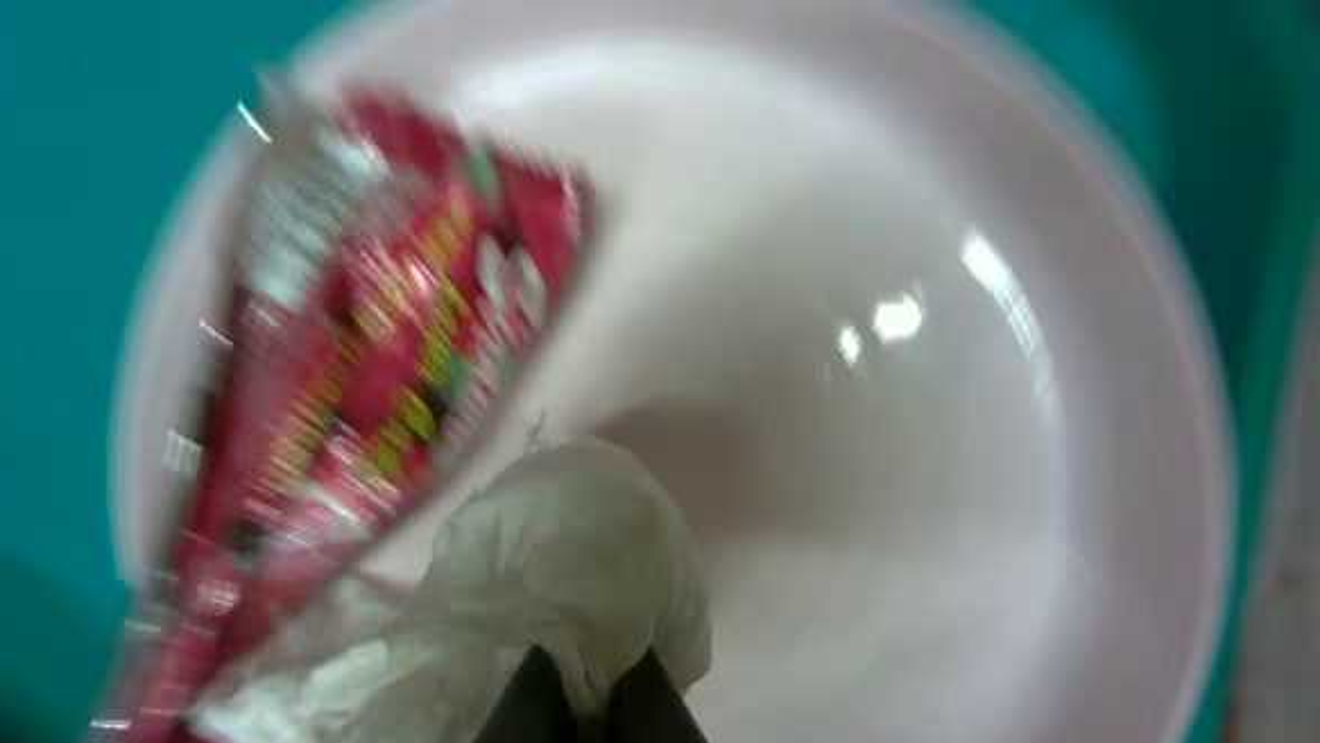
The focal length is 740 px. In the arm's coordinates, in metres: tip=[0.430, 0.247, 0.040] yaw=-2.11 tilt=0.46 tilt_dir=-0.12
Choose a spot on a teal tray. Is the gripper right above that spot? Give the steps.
Teal tray: pixel (55, 100)
Spot straight below the gripper: (632, 594)
Error right in the image ≈ -0.131 m
Error up in the image ≈ 0.101 m
Image right, in the arm's axes = (cos(yaw), sin(yaw)) = (cos(-2.11), sin(-2.11)) = (-0.513, -0.858)
Image up, in the arm's axes = (-sin(yaw), cos(yaw)) = (0.858, -0.513)
Move = error right · image right + error up · image up = -0.131 · (-0.513, -0.858) + 0.101 · (0.858, -0.513) = (0.154, 0.061) m
Target = tip + move = (0.430, 0.247) + (0.154, 0.061) = (0.584, 0.308) m
Distance to move = √(0.154² + 0.061²) = 0.166 m
Lined up (within 0.02 m)? 0.166 ≥ 0.02, so no
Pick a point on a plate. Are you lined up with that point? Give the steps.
Plate: pixel (879, 338)
Spot straight below the gripper: (632, 594)
Error right in the image ≈ 0.042 m
Error up in the image ≈ 0.046 m
Image right, in the arm's axes = (cos(yaw), sin(yaw)) = (cos(-2.11), sin(-2.11)) = (-0.513, -0.858)
Image up, in the arm's axes = (-sin(yaw), cos(yaw)) = (0.858, -0.513)
Move = error right · image right + error up · image up = 0.042 · (-0.513, -0.858) + 0.046 · (0.858, -0.513) = (0.018, -0.060) m
Target = tip + move = (0.430, 0.247) + (0.018, -0.060) = (0.448, 0.187) m
Distance to move = √(0.018² + (-0.060)²) = 0.063 m
Lined up (within 0.02 m)? 0.063 ≥ 0.02, so no
